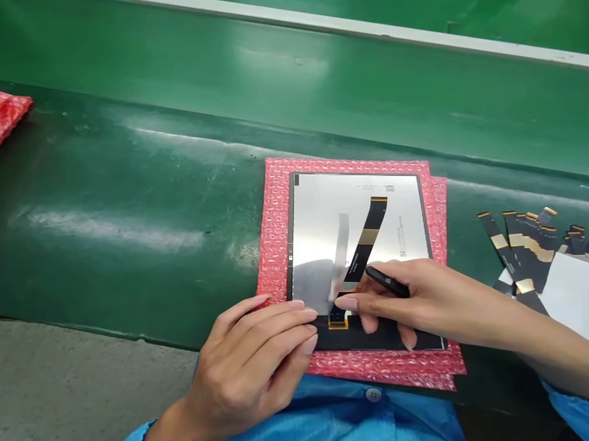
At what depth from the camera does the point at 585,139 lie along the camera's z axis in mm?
366

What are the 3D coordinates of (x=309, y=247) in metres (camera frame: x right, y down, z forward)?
(0.016, 0.036, 0.275)

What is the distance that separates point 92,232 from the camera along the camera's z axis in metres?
0.29

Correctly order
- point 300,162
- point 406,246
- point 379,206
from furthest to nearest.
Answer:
point 300,162
point 406,246
point 379,206

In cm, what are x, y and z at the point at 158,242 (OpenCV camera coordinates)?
(-14.6, 3.1, 28.7)

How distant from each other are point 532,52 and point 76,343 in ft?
5.13

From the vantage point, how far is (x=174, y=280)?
27.4 cm

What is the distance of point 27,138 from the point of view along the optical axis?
329 mm

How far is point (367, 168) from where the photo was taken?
0.31 meters

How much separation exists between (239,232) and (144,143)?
195mm

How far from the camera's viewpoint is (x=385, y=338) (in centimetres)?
25.0

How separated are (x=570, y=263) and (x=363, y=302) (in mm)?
252

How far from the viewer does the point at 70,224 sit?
0.963 feet

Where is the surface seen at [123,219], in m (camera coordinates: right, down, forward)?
(-0.189, -0.002, 0.296)

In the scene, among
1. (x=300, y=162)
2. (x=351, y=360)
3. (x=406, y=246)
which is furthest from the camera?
(x=300, y=162)

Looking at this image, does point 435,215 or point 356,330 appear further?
point 435,215

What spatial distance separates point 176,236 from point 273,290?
130 millimetres

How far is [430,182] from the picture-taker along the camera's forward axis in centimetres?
30.7

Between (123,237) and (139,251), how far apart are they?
3.0 centimetres

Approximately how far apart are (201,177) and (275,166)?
89 millimetres

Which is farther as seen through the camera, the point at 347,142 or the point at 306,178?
the point at 347,142

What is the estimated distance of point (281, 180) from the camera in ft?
0.98
